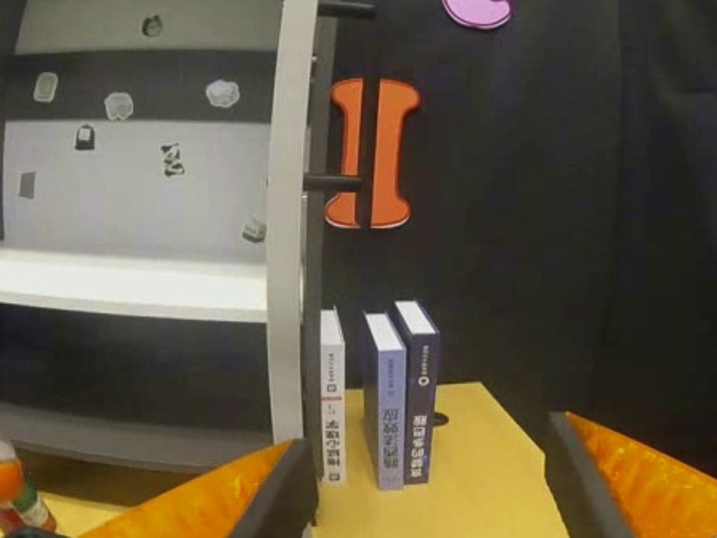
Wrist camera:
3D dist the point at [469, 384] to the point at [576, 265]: 0.38 metres
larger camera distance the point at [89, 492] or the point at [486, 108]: the point at [486, 108]
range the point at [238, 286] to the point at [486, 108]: 0.68 metres
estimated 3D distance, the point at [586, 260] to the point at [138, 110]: 0.96 metres
